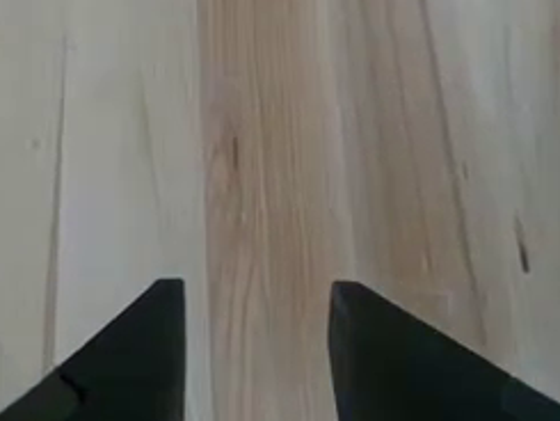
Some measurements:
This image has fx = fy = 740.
I'm wondering how far the point at (195, 257) is from the point at (101, 415). Give it in meters. Number only. -> 0.152
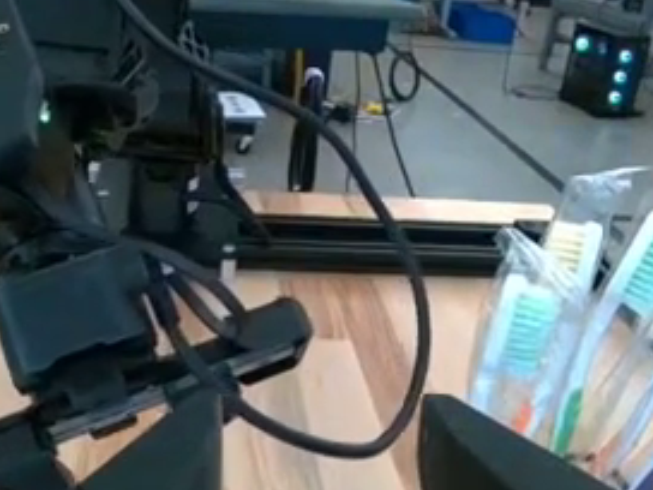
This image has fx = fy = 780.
I'm wondering how far the point at (370, 123) is from the point at (358, 378). Give it in meters. Number only. -> 3.692
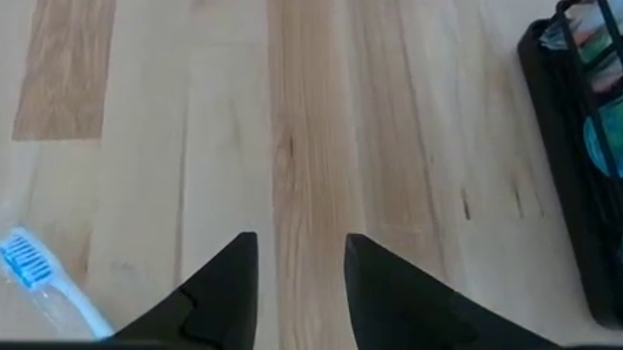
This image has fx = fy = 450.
I'm wondering how far the point at (72, 222) is from the point at (568, 310). Give it in meters. Number only. -> 0.232
